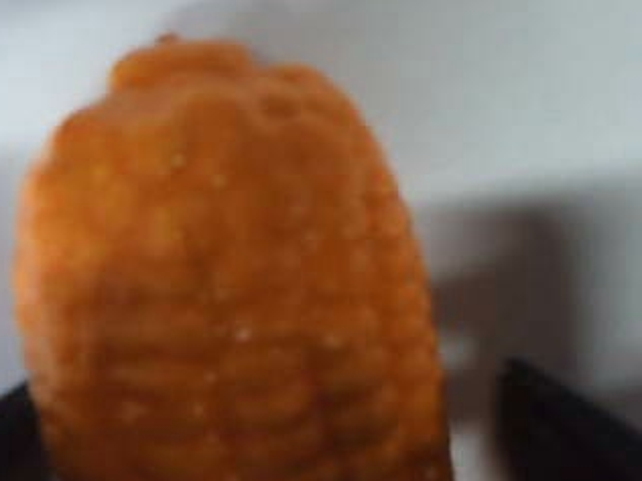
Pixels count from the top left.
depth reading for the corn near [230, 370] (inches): 3.8
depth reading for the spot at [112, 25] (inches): 5.6
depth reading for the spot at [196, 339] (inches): 3.8
